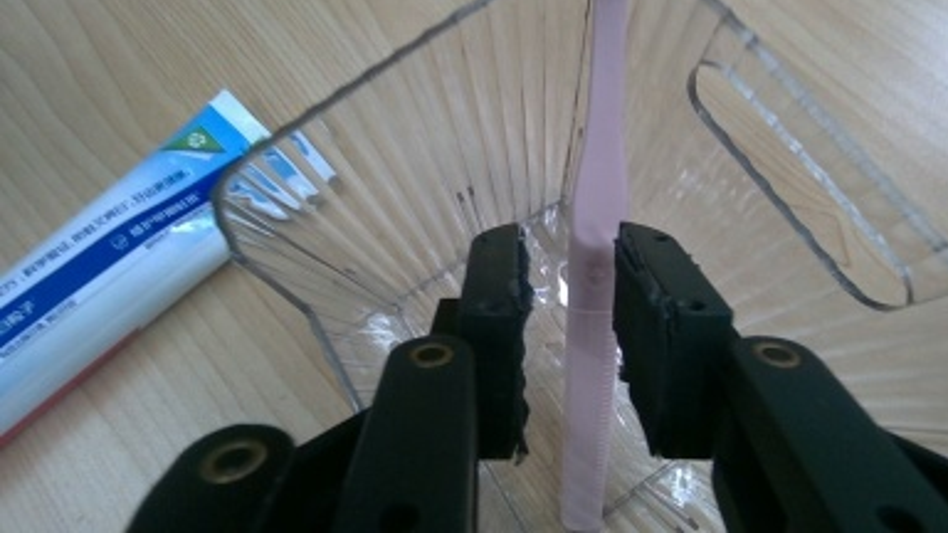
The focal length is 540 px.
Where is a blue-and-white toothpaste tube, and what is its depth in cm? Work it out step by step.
Location: (92, 285)
Endpoints: (76, 217), (156, 314)
Apparent size = √((156 - 76)² + (314 - 217)²) = 126 px
True size ≈ 4.1 cm
Depth = focal length × true size / apparent size = 540 × 4.1 / 126 = 17.6 cm
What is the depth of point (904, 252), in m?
0.195
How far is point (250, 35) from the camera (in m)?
0.228
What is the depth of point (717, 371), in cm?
7.5
